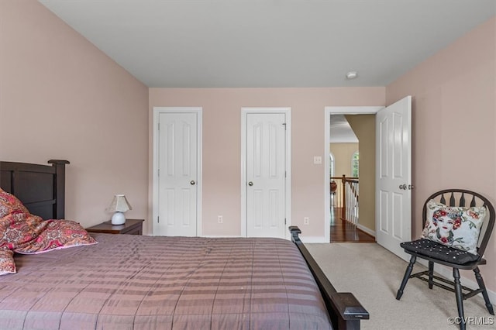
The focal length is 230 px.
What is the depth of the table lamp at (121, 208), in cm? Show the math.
Opposite edges: (125, 195), (112, 224)
Real size ≈ 33.7 cm
Size in pixels = √((125 - 112)² + (224 - 195)²) = 32 px
Distance = focal length · real size / size in pixels = 230 · 33.7 / 32 = 242.2 cm
